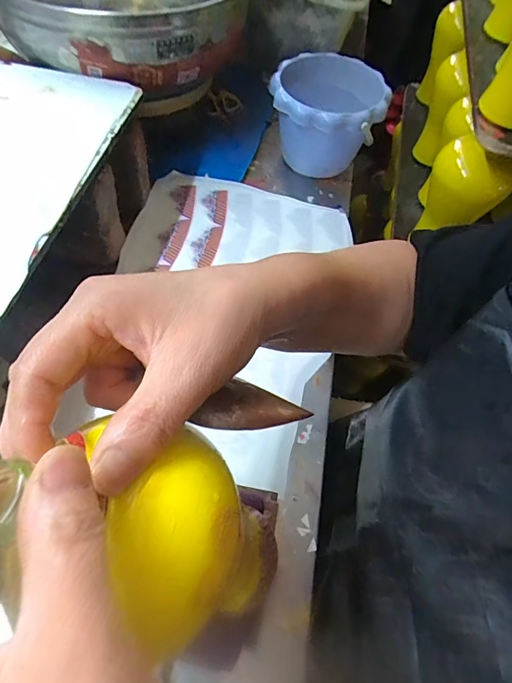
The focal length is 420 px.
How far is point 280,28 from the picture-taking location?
75.7 cm

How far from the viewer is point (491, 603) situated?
0.199 metres

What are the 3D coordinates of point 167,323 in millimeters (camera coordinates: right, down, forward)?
(-37, -8, 175)

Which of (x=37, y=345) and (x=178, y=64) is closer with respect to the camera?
(x=37, y=345)

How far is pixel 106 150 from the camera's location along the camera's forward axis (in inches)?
16.73

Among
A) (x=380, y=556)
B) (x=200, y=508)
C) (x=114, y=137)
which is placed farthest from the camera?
(x=114, y=137)

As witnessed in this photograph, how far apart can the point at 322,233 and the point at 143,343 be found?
0.455 m

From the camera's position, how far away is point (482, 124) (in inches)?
17.99

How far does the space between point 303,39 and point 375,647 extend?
928 mm

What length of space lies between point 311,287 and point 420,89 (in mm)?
1049

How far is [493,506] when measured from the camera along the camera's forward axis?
0.211 meters

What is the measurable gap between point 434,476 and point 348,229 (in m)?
0.421

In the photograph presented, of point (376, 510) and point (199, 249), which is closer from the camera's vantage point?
point (376, 510)

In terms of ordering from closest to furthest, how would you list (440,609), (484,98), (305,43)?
(440,609), (484,98), (305,43)

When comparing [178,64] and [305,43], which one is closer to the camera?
[178,64]

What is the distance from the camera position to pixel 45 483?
0.411 ft

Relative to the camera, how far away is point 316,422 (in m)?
0.430

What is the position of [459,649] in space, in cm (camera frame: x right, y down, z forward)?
(10.1, 15.2, 20.7)

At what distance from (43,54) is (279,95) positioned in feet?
0.927

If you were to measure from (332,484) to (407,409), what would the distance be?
0.517ft

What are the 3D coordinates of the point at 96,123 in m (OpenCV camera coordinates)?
(-0.164, -0.224, 0.430)

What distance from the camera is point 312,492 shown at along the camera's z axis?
0.393m

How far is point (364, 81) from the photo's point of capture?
62.4cm
